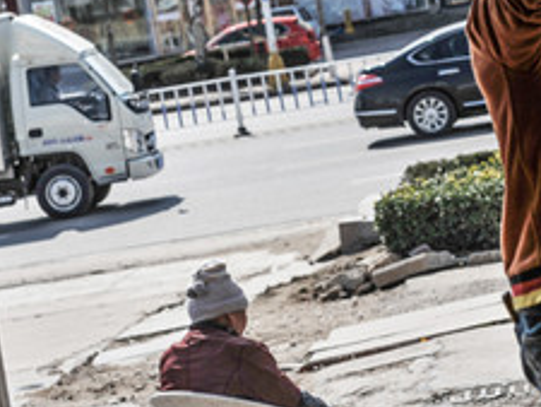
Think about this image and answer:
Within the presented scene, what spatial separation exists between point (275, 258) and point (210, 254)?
3.61ft

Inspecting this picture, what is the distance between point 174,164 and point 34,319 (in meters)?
8.83

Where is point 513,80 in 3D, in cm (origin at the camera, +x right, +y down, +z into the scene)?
(50, -26, 374)

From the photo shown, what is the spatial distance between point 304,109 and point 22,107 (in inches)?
288

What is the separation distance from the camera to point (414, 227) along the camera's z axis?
13.6 m

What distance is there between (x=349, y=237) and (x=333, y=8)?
1030 inches

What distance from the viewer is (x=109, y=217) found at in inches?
801

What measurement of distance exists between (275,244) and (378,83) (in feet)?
18.8

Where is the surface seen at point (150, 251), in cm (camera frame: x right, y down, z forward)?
(-114, 46, 1739)

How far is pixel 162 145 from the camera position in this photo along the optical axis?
85.3ft

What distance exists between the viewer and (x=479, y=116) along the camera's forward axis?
22.3m

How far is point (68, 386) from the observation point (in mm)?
12123

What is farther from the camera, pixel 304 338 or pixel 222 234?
pixel 222 234

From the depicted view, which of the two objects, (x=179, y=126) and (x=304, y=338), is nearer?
(x=304, y=338)

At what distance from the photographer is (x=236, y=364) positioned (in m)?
6.57

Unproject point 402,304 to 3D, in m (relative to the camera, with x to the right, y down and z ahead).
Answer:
(0.90, 0.69, 12.34)

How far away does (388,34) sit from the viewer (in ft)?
129

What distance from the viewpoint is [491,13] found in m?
3.64

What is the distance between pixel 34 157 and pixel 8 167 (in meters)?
0.32

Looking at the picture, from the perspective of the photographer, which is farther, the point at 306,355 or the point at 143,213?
the point at 143,213

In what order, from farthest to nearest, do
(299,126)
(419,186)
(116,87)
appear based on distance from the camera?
1. (299,126)
2. (116,87)
3. (419,186)

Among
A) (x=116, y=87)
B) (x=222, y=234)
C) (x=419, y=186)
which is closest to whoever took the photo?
(x=419, y=186)

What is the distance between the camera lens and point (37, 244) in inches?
758
